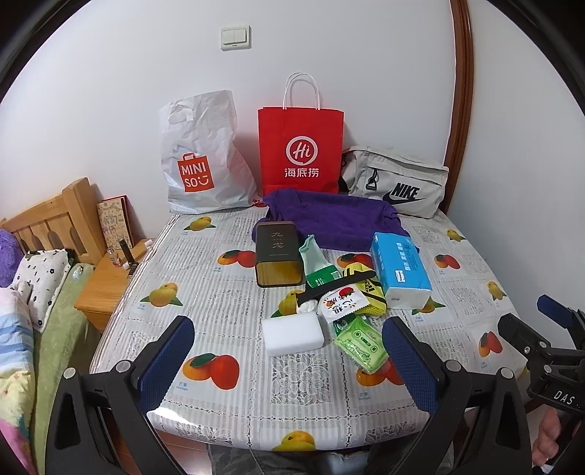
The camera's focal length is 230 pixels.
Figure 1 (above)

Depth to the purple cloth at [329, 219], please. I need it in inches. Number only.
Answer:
22.6
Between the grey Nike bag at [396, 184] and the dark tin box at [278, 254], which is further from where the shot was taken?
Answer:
grey Nike bag
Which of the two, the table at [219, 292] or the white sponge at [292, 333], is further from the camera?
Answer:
table
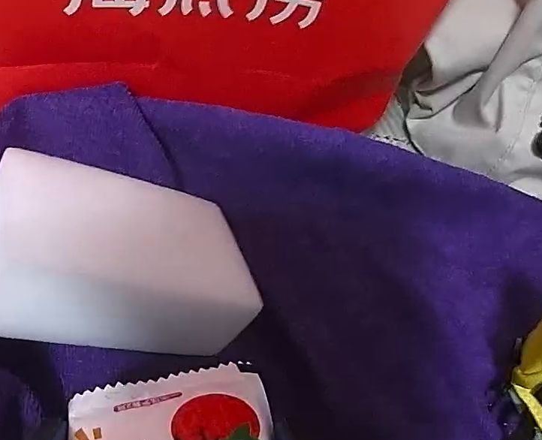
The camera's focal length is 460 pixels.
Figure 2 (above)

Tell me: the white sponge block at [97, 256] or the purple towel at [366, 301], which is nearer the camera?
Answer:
white sponge block
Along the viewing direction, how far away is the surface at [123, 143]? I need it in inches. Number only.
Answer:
6.7
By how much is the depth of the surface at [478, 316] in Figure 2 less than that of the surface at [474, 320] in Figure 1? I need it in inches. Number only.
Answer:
4.0
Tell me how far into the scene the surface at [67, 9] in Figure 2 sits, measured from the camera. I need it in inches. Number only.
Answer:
5.5
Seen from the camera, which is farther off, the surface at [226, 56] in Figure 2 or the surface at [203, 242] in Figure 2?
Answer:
surface at [226, 56] in Figure 2
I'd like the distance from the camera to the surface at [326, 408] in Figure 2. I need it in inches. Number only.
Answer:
6.4
